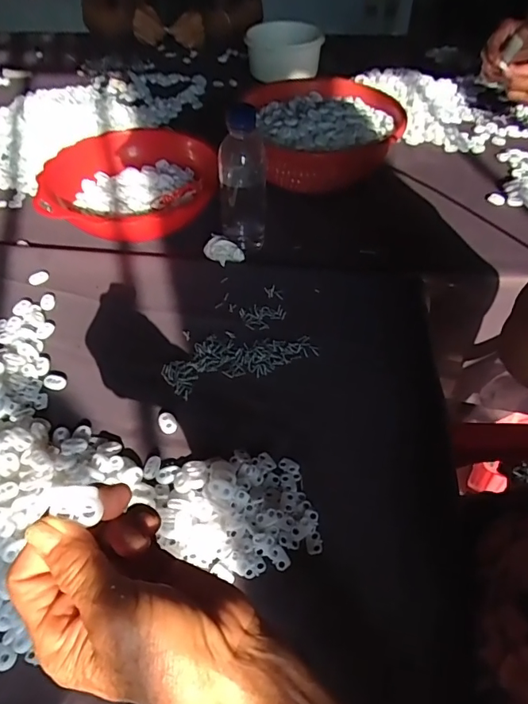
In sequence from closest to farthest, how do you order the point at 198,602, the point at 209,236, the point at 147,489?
the point at 198,602, the point at 147,489, the point at 209,236

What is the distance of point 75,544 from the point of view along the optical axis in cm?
19.8

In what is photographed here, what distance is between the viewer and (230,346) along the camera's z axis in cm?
52.8

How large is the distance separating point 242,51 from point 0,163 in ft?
1.917

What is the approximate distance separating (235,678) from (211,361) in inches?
13.83

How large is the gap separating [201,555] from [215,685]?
0.649 feet

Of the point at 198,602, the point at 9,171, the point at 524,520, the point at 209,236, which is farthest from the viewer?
the point at 9,171

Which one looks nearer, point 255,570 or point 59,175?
point 255,570

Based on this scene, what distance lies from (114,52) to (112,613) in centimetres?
132.1

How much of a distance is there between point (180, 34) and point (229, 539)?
1.269 m

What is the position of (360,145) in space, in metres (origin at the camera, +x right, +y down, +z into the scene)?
(0.132, -0.280, 0.679)

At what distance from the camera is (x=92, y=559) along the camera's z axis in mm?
196

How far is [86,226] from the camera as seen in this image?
2.009 ft

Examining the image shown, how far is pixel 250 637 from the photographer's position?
0.203 m

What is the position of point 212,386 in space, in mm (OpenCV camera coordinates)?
(-52, 36, 491)

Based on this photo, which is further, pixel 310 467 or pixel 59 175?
pixel 59 175

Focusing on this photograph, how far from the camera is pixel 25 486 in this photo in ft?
1.284

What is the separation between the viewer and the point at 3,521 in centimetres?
36.5

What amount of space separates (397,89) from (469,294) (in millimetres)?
483

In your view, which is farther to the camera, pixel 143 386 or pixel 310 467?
pixel 143 386

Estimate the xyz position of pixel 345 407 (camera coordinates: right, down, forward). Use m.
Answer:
(0.083, 0.057, 0.489)

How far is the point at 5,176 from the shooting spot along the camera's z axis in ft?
2.610

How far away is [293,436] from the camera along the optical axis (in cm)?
45.6
